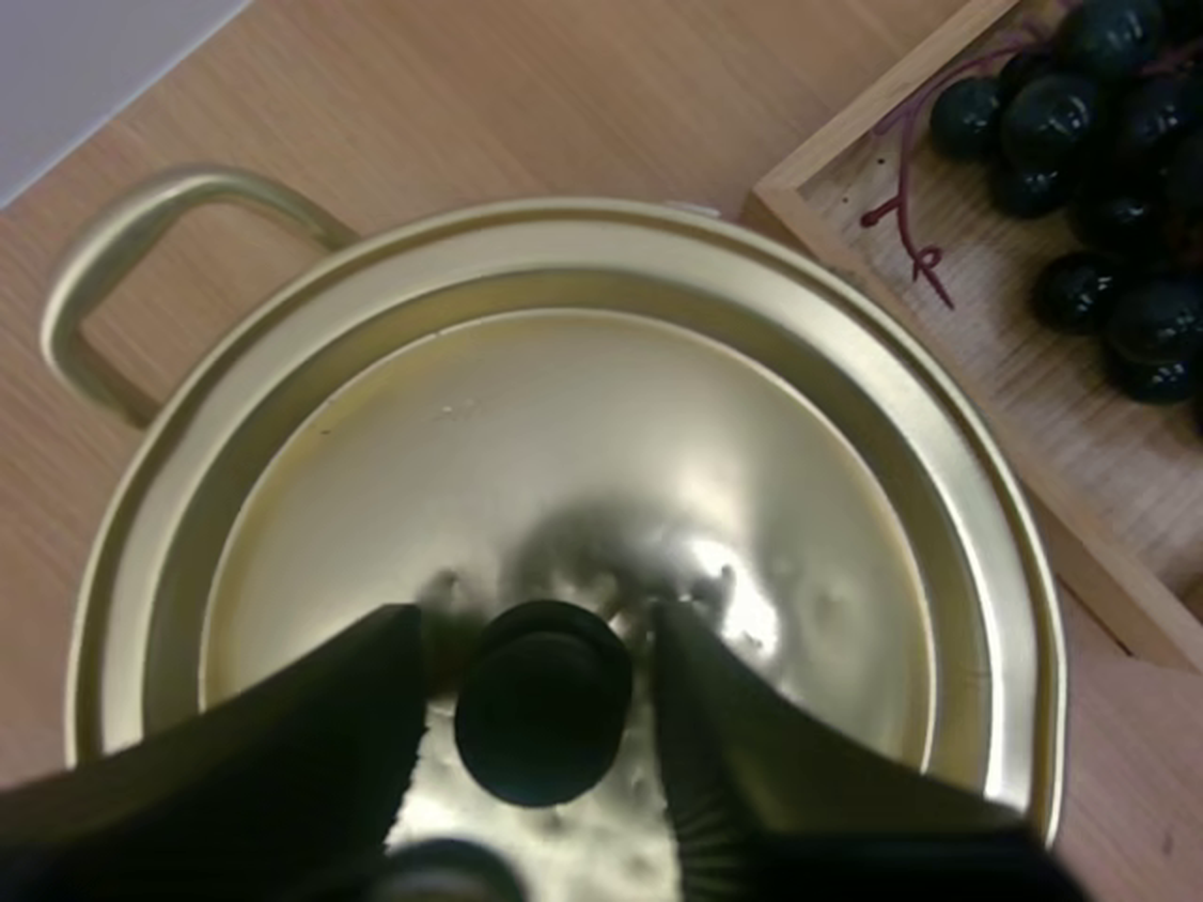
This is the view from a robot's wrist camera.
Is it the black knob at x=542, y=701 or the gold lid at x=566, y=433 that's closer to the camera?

The closer one is the black knob.

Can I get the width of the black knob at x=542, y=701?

Close to 2.5 centimetres.

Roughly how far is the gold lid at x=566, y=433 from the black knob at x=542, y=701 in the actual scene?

5.1 centimetres

